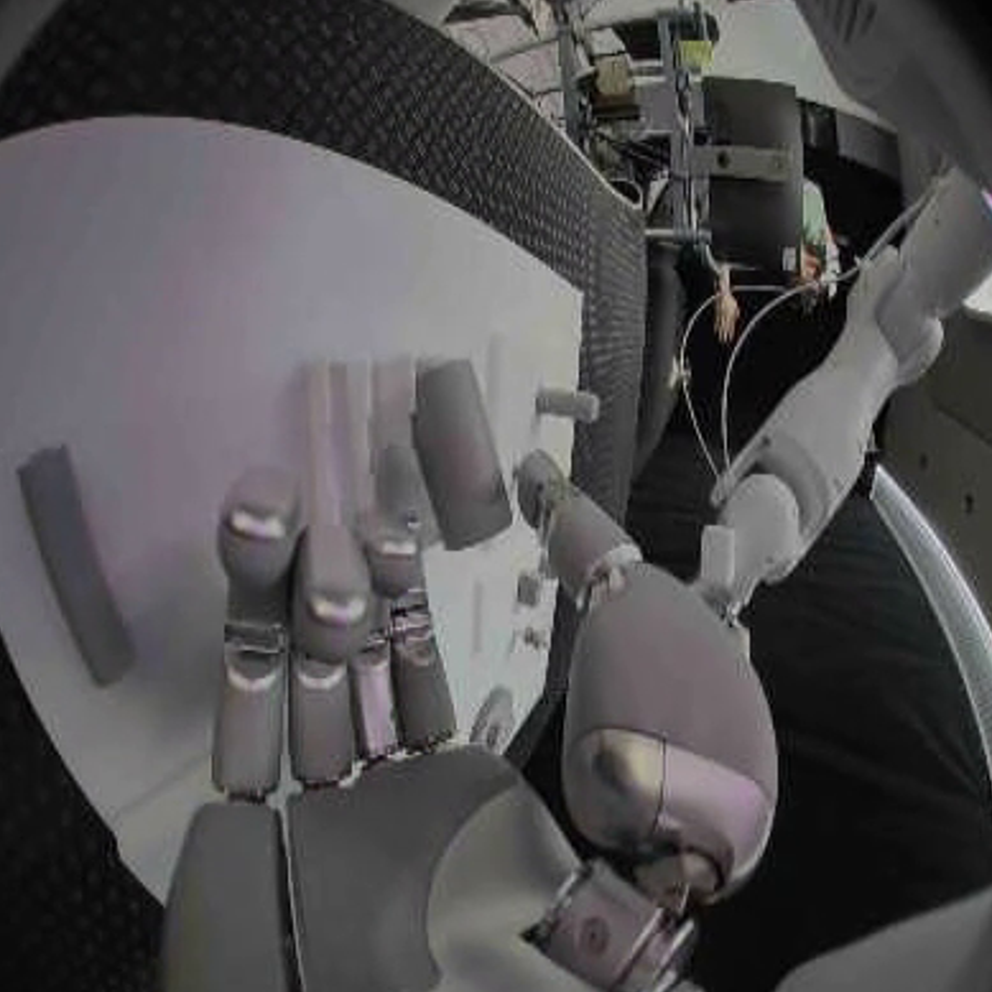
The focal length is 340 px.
Query: Tell me how wide the grey cylinder at (455, 442) is. (in cm)
Result: 3.0 cm
Query: Compute the depth of the grey cylinder at (455, 442) in camera coordinates. (in cm)
Result: 13.3 cm
